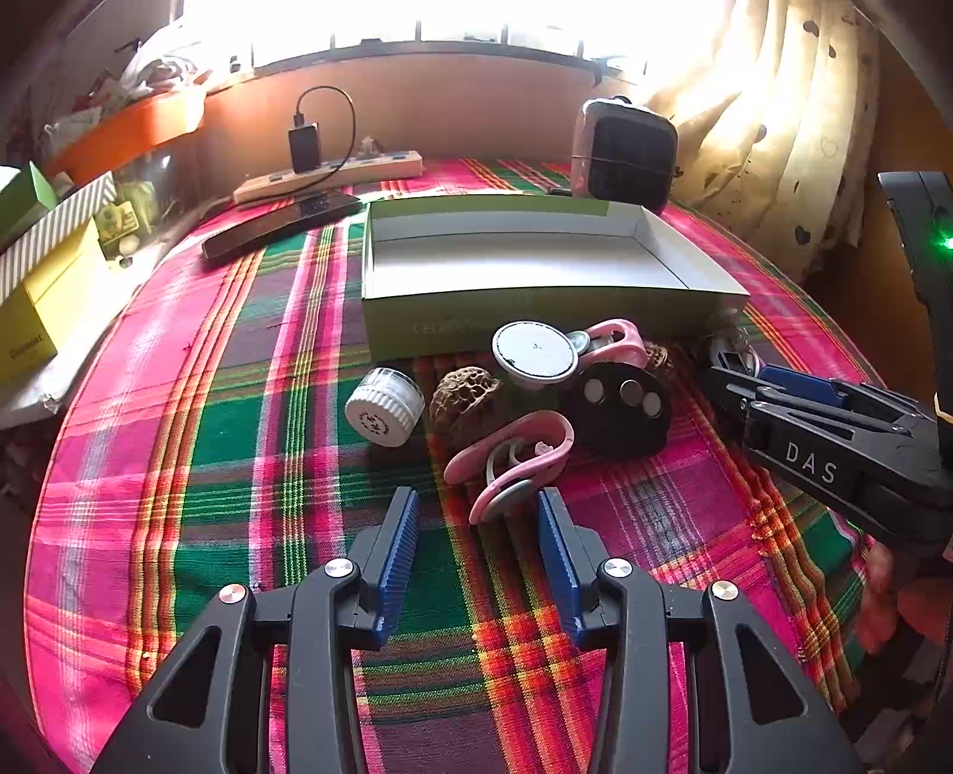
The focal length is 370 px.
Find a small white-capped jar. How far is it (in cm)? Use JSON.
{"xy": [385, 408], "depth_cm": 12.6}
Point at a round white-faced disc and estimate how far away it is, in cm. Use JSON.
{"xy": [535, 353], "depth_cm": 13.8}
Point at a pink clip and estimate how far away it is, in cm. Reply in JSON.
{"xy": [513, 459], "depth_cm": 12.6}
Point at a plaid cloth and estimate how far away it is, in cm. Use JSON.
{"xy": [239, 447], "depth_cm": 13.8}
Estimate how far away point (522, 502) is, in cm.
13.2
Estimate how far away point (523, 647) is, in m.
0.097
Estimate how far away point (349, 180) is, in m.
0.386
